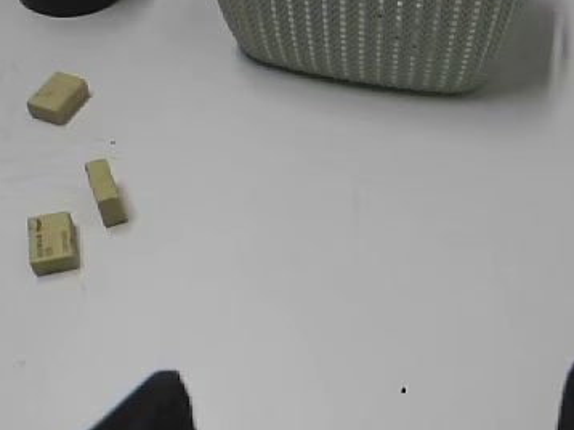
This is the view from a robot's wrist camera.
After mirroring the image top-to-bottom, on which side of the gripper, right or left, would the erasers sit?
left
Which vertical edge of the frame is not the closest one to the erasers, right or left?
right
